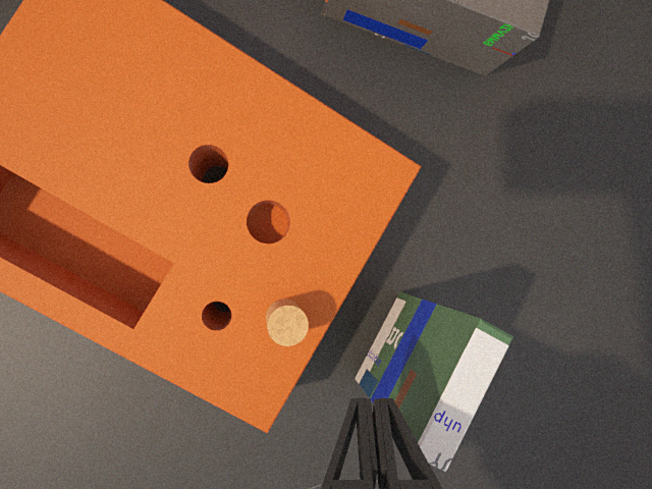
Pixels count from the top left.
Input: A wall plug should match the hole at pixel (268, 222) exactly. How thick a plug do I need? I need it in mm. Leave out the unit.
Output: 14
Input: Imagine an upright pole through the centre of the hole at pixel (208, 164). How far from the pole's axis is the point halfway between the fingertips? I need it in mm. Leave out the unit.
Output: 80
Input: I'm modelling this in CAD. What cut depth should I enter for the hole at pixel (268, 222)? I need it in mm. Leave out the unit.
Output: 13
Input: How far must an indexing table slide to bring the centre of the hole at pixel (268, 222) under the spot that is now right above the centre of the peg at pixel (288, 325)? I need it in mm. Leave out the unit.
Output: 31
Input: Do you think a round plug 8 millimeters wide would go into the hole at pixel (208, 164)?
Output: Yes.
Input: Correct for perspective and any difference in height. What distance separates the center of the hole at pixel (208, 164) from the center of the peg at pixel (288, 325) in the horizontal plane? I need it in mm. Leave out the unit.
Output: 55
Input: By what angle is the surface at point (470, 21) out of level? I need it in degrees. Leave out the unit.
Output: 90
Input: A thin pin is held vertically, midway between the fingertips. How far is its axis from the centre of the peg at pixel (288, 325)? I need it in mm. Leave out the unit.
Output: 27
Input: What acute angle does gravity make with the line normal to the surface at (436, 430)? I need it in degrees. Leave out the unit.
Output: 0
